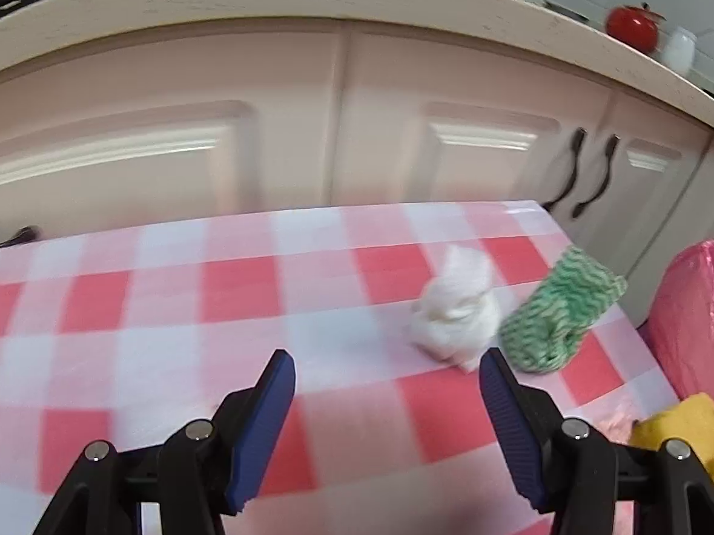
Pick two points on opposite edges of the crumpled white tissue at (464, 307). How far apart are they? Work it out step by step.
True size ≈ 4.7 cm
Edges: (425, 284), (498, 328)
Size in the image = √((498 − 425)² + (328 − 284)²) = 85 px
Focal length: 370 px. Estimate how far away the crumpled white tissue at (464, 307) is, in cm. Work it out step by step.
Distance = focal length × true size ÷ size in the image = 370 × 4.7 ÷ 85 = 20.5 cm
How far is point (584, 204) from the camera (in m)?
0.432
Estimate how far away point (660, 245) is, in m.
0.552
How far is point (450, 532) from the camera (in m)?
0.151
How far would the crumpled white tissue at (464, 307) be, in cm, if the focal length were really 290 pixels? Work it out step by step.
Distance = focal length × true size ÷ size in the image = 290 × 4.7 ÷ 85 = 16.0 cm
